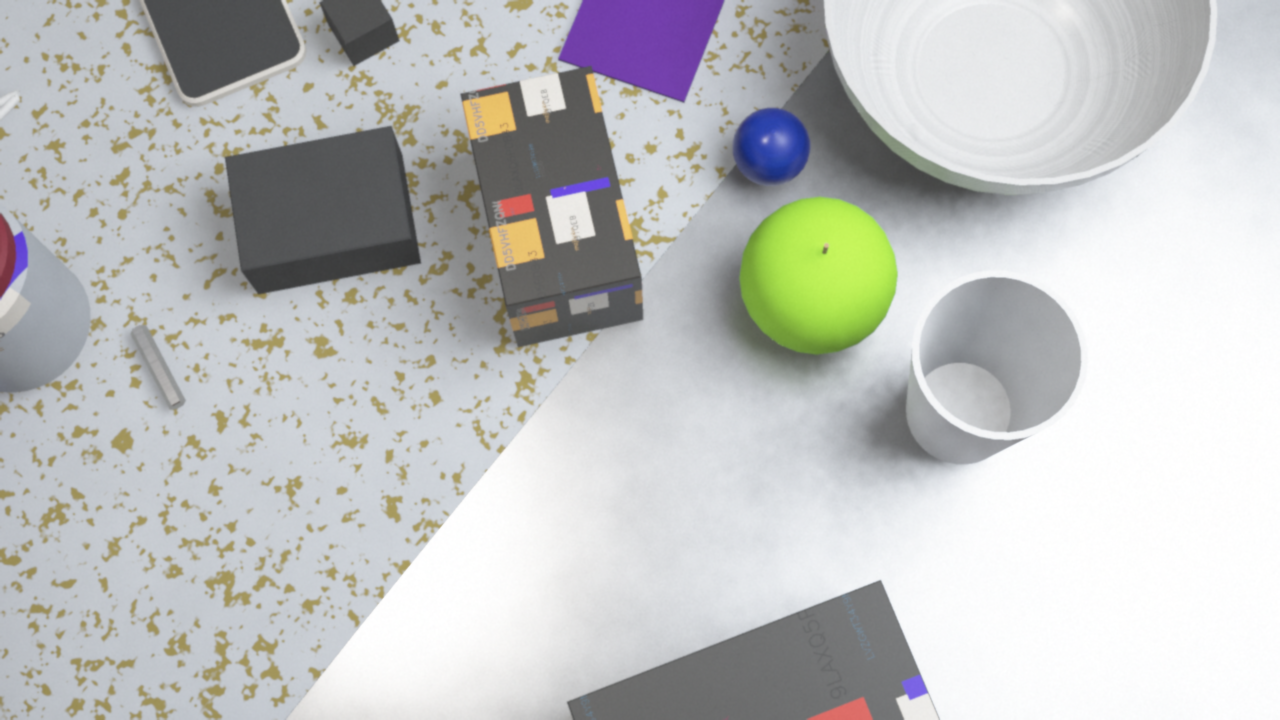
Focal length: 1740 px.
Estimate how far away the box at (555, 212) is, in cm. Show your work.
True size ≈ 13.0 cm
Opposite edges: (527, 79), (582, 333)
Size in pixels = √((582 - 527)² + (333 - 79)²) = 260 px
Depth = focal length × true size / size in pixels = 1740 × 13.0 / 260 = 87.0 cm
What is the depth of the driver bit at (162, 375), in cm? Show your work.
True size ≈ 4.9 cm
Opposite edges: (137, 327), (179, 407)
Size in pixels = √((179 - 137)² + (407 - 327)²) = 90 px
Depth = focal length × true size / size in pixels = 1740 × 4.9 / 90 = 94.7 cm
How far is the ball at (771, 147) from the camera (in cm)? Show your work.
True size ≈ 3.9 cm
Opposite edges: (771, 108), (771, 185)
Size in pixels = 185 - 108 = 77 px
Depth = focal length × true size / size in pixels = 1740 × 3.9 / 77 = 88.1 cm
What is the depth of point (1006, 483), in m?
0.874
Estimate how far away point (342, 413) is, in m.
0.887
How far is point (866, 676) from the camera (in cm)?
78.9
